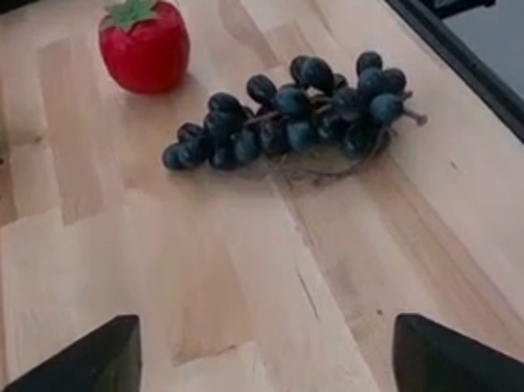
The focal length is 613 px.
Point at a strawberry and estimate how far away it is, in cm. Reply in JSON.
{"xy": [144, 40], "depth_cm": 41.0}
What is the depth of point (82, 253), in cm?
37.3
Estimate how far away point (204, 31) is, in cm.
49.4
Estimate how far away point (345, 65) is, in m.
0.43
